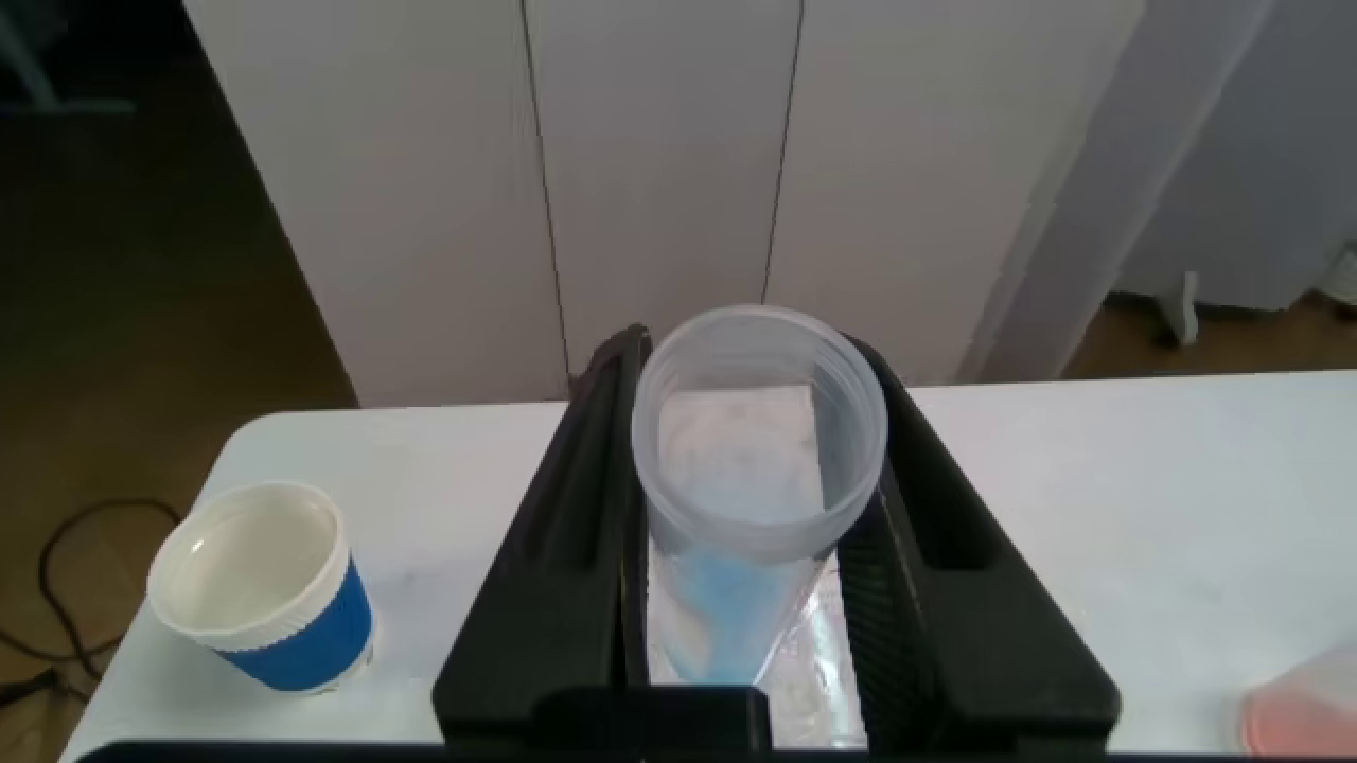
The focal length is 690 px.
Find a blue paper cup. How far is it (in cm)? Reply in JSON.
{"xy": [257, 583], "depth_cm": 30.4}
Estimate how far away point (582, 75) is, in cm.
100.7
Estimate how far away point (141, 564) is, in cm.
124.7
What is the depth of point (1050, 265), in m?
1.193
